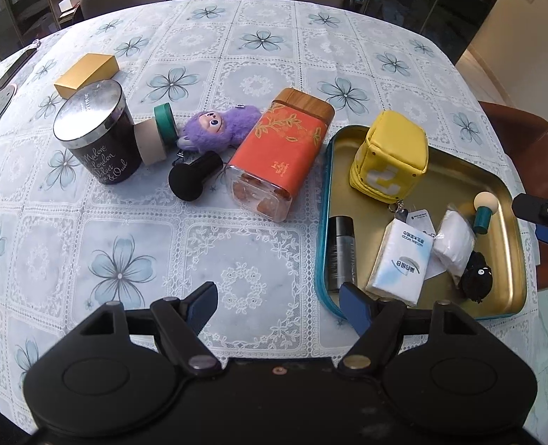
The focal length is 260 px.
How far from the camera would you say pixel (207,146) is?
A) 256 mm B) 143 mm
A) 256 mm
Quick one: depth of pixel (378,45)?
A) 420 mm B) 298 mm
A) 420 mm
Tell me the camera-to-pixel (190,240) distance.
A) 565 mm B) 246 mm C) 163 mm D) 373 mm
B) 246 mm
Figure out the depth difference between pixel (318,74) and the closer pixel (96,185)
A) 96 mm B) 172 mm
A) 96 mm
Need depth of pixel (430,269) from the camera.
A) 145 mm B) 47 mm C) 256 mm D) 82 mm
C) 256 mm
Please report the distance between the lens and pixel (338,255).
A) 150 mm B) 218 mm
B) 218 mm
